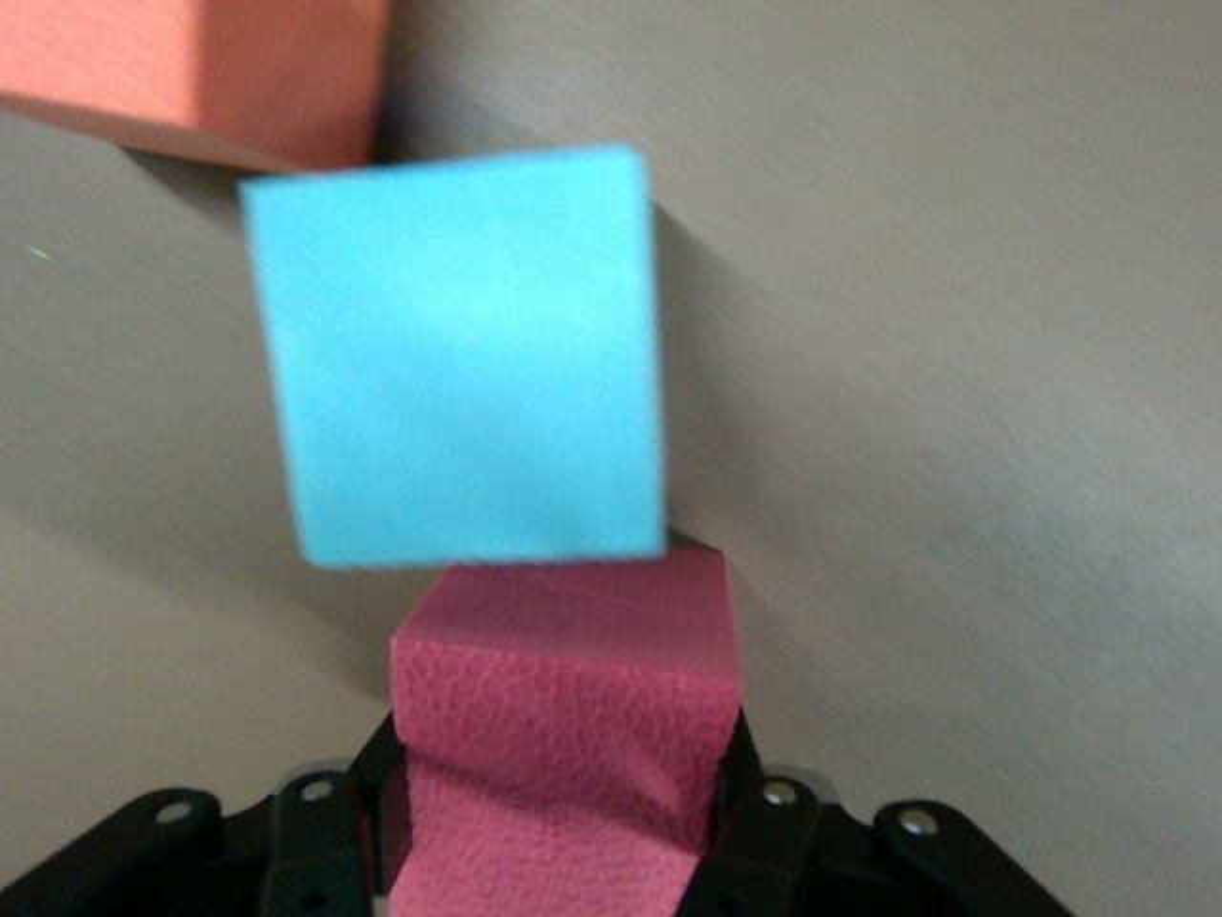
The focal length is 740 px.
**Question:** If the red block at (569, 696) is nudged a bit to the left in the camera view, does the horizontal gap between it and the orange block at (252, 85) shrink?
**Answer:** yes

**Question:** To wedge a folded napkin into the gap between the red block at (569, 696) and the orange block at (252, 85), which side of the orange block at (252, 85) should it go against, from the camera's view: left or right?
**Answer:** right

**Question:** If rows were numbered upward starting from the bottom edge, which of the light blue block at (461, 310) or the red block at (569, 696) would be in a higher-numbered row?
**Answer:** the light blue block

